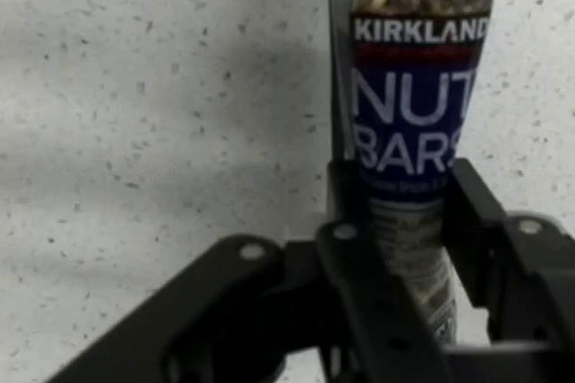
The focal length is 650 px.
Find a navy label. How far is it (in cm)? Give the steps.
Location: (417, 53)
Opposite edges: (352, 108), (466, 108)
Size in the image = 466 - 352 = 114 px
Actual size ≈ 2.5 cm
Distance from the camera = focal length * actual size / size in the image = 650 * 2.5 / 114 = 14.3 cm
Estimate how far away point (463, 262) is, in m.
0.145
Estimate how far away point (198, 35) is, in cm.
19.3
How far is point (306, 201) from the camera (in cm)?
22.1
